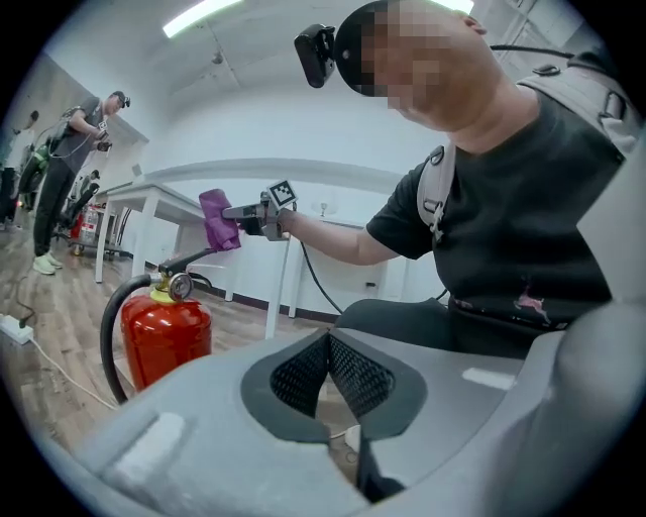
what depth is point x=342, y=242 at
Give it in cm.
Somewhere near 39 centimeters.
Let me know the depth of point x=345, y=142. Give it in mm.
It's roughly 1290 millimeters from the lens.
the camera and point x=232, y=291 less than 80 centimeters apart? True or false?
false
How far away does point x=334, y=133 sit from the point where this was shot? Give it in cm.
Estimated at 131 centimeters.
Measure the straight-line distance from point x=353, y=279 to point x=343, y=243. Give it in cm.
I'd say 94 centimeters.
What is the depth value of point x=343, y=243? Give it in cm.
About 39 centimeters from the camera.
